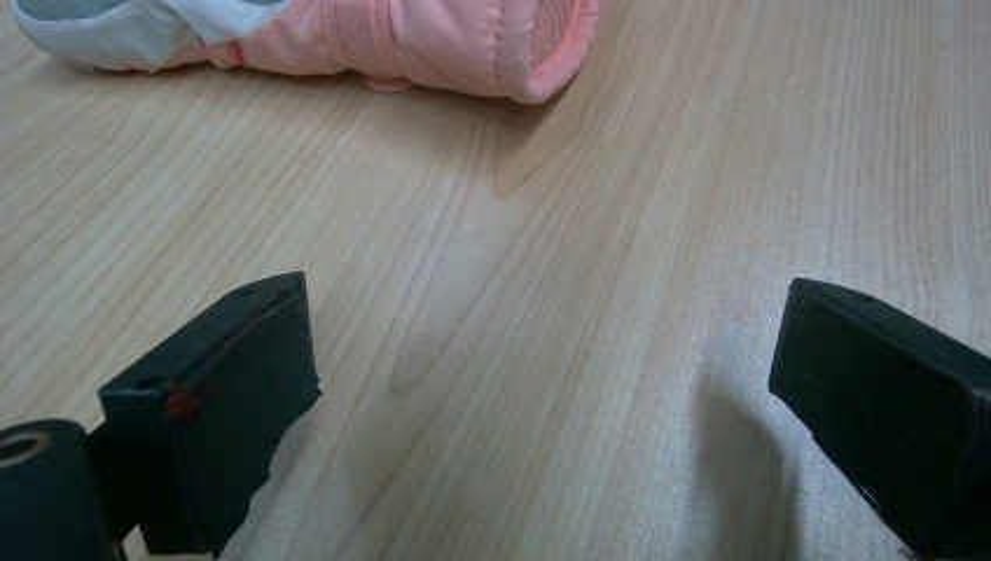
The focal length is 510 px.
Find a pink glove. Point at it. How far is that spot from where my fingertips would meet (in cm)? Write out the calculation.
Where the fingertips would meet: pixel (538, 314), depth ≈ 11.4 cm
Pink glove: pixel (480, 47), depth ≈ 12.8 cm
Ahead = object depth - fingertip depth = 12.8 - 11.4 = 1.4 cm
Right of the fingertips ≈ -1.3 cm
Down from the fingertips ≈ -6.6 cm
Distance = √(ahead² + right² + down²) = √(1.4² + (-1.3)² + (-6.6)²) = 6.9 cm
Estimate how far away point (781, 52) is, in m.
0.157
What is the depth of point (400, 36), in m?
0.137
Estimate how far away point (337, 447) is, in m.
0.105
